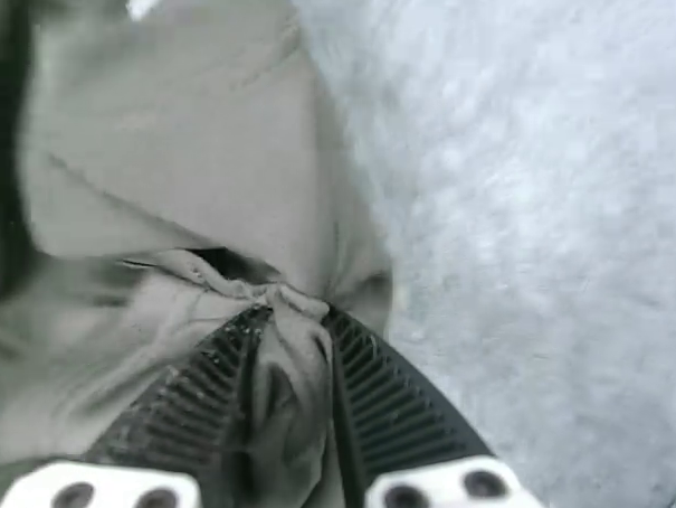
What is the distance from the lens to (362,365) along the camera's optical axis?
10.9cm

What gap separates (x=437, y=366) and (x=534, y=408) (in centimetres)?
4.0

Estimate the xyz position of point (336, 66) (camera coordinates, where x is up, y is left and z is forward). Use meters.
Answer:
(0.061, 0.000, 0.164)

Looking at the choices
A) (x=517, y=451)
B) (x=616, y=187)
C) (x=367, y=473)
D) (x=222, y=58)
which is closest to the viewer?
(x=367, y=473)

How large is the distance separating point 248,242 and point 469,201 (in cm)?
7.9

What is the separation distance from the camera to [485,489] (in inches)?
3.15

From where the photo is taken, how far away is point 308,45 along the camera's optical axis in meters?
0.163

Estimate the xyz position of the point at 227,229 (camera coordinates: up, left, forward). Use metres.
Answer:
(0.007, 0.031, 0.141)

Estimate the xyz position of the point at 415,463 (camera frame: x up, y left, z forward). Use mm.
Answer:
(-35, -13, 84)

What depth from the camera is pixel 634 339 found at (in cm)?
18.7

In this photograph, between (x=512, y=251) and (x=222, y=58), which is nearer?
(x=222, y=58)

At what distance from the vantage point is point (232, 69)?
145 millimetres

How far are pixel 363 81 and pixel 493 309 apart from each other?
0.300ft

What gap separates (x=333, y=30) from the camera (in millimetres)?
162

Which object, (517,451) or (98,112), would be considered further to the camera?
(517,451)

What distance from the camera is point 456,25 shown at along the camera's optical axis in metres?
0.162

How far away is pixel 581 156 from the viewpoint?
172 mm

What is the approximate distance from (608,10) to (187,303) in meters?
0.158

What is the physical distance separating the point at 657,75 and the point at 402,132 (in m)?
0.084

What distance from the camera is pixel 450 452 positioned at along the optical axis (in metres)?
0.086

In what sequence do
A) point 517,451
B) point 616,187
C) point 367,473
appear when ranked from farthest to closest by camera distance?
point 517,451 > point 616,187 > point 367,473

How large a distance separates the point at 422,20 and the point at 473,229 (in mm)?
70

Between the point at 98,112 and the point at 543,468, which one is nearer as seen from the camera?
the point at 98,112
